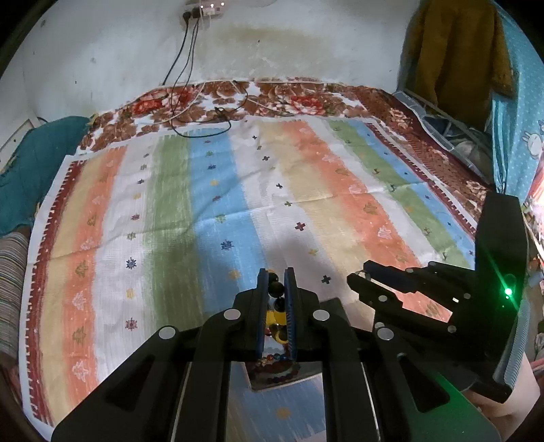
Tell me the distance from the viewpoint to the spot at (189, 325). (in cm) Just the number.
26.4
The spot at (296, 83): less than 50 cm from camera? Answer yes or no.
No.
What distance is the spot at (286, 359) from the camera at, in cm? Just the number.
24.9
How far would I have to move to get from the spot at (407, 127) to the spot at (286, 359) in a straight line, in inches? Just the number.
45.4
